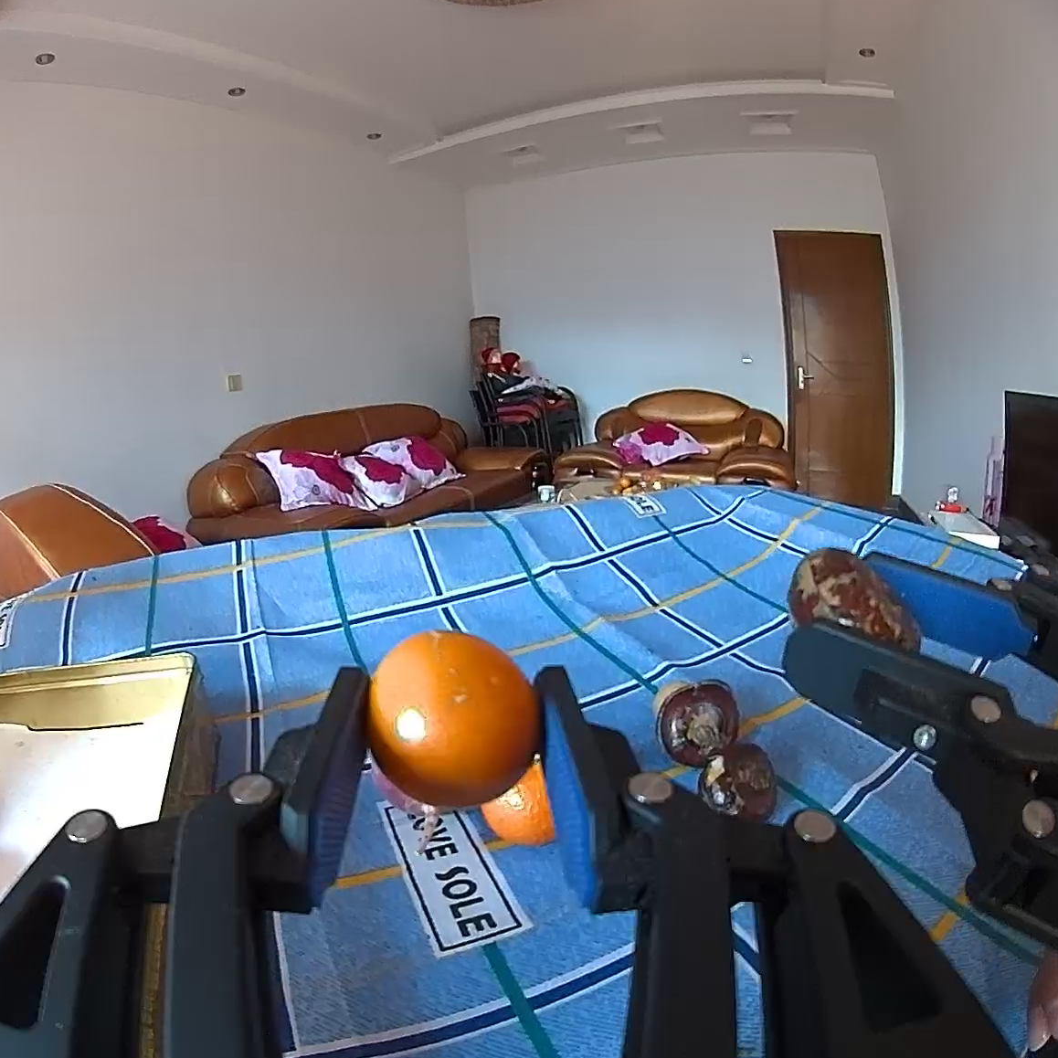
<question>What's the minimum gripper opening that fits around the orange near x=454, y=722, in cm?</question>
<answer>3.4 centimetres</answer>
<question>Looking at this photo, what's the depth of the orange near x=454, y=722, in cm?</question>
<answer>9.6 centimetres</answer>
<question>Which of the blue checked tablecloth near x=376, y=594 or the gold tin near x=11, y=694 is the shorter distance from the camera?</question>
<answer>the gold tin</answer>
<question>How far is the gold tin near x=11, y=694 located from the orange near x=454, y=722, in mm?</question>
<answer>343 millimetres</answer>
